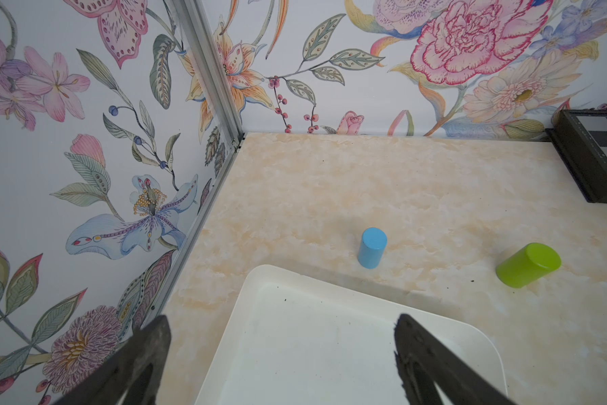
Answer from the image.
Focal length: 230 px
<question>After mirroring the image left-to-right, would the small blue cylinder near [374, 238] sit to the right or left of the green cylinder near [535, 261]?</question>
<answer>Right</answer>
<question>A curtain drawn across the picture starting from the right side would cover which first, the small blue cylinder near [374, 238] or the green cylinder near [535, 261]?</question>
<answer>The green cylinder</answer>
